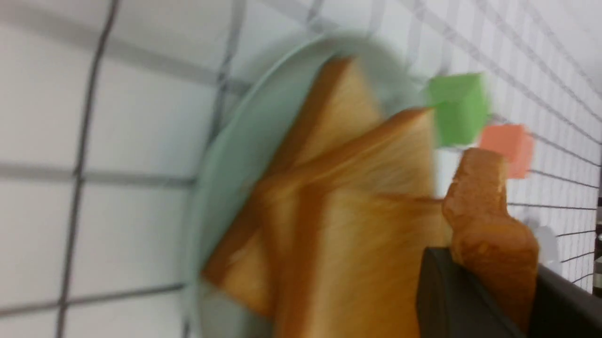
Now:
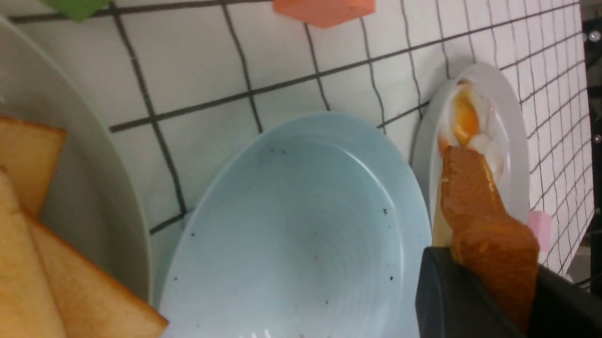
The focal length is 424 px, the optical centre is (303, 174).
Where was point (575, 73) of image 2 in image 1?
[589, 259]
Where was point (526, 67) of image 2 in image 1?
[563, 242]
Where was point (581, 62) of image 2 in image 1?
[594, 252]
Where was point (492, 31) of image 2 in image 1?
[549, 209]
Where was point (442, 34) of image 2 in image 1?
[526, 202]
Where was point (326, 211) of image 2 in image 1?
hidden
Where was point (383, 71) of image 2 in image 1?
hidden
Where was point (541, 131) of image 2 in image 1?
hidden
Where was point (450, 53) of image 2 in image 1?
[528, 215]
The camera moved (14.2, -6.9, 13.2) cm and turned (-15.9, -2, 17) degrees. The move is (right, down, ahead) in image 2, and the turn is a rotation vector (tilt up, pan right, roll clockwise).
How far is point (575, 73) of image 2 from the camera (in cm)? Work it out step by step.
Same point in image 1: (589, 259)
Lens distortion: small
With the camera's turn undone = (589, 259) rotated by (15.9, 2, -17) degrees = (609, 50)
Disparity in x = 609 − 575 = 34 px
Pixels from centre = 609 − 303 = 306 px
Depth = (focal length × move right − pixels from centre × move ahead) ÷ disparity = (424 × 14.2 − 306 × 13.2) ÷ 34 = (6020.8 − 4039.2) ÷ 34 = 1981.6 ÷ 34 = 58.3 cm
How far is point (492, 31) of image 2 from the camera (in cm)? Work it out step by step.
Same point in image 1: (549, 209)
Lens distortion: small
With the camera's turn undone = (549, 209) rotated by (15.9, 2, -17) degrees = (561, 10)
Disparity in x = 561 − 492 = 69 px
Pixels from centre = 561 − 303 = 258 px
Depth = (focal length × move right − pixels from centre × move ahead) ÷ disparity = (424 × 14.2 − 258 × 13.2) ÷ 69 = (6020.8 − 3405.6) ÷ 69 = 2615.2 ÷ 69 = 37.9 cm
